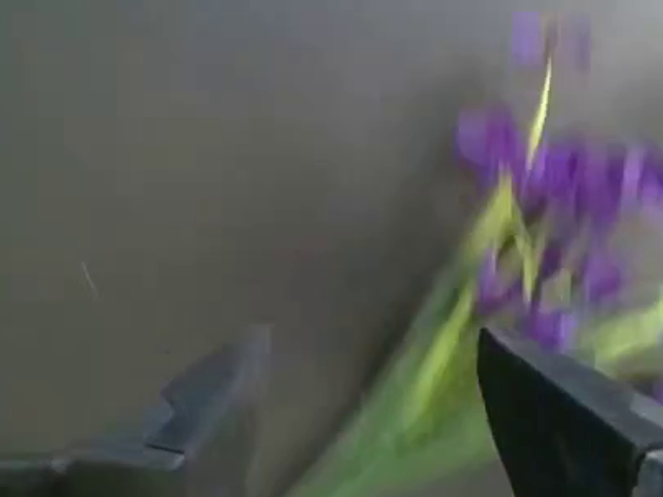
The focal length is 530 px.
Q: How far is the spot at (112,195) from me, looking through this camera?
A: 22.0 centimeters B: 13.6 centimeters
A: A
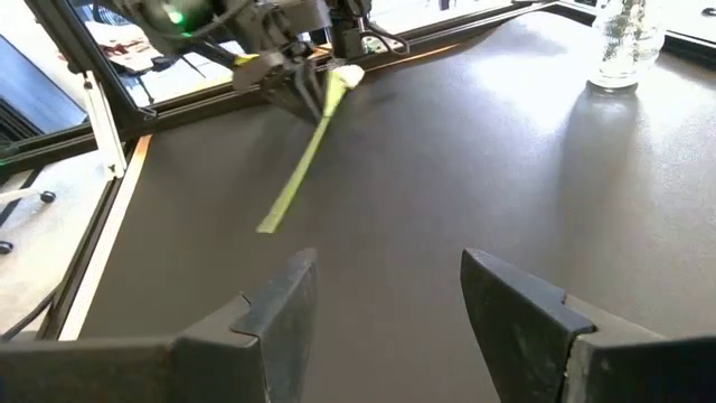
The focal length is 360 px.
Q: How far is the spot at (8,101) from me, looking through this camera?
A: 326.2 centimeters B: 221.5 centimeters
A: B
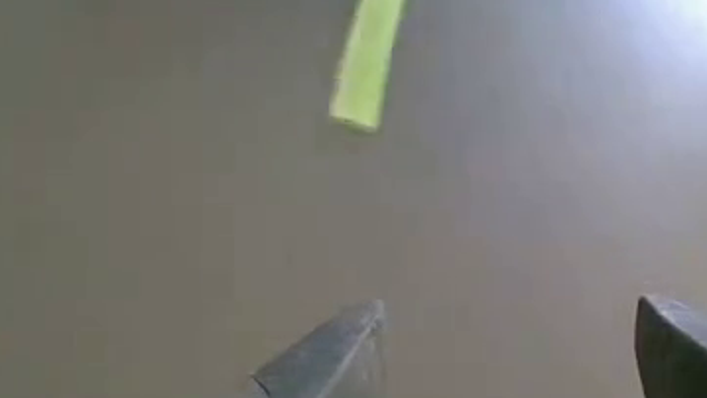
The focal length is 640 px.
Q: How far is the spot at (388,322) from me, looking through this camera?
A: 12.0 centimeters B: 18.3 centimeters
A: B
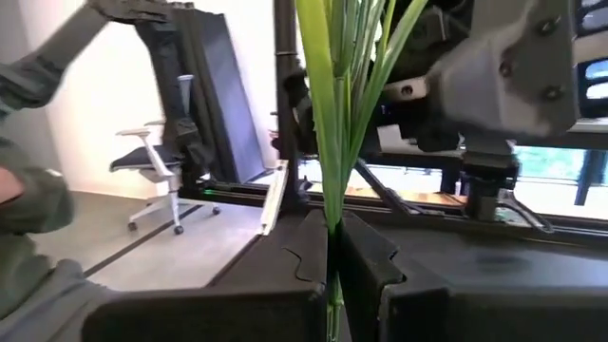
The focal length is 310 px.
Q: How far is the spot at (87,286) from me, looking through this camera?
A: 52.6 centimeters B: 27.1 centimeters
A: A
